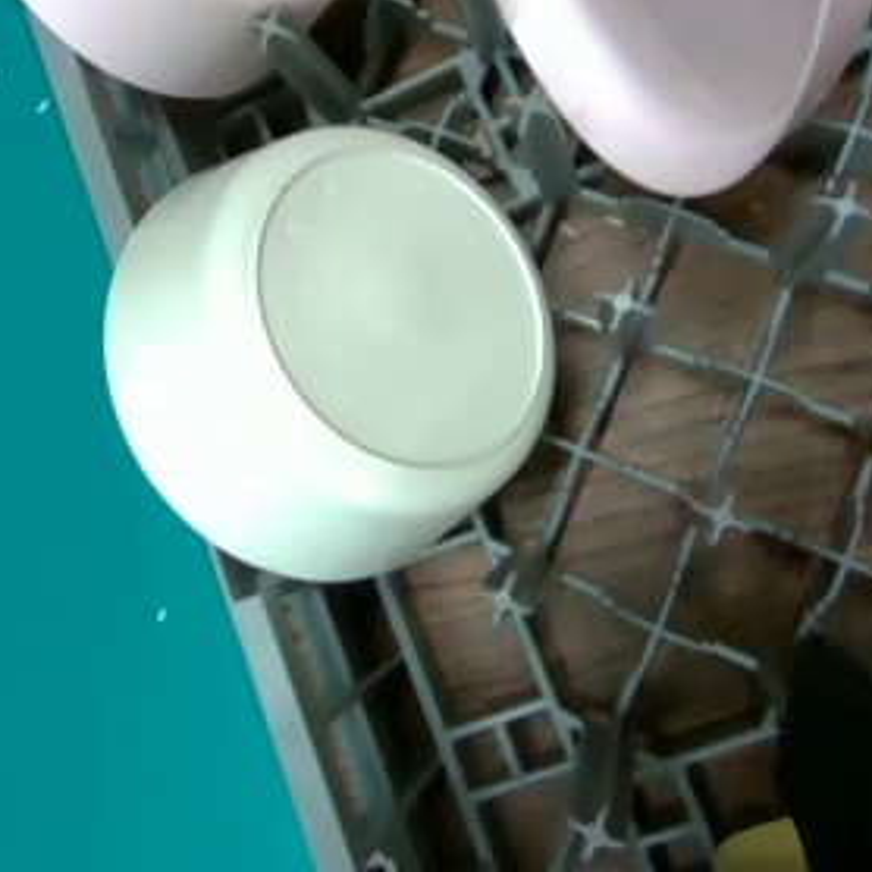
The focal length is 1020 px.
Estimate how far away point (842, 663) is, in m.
0.086
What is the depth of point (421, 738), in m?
0.305
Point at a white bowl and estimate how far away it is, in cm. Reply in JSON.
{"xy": [327, 356], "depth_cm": 22.5}
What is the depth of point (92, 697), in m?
0.360
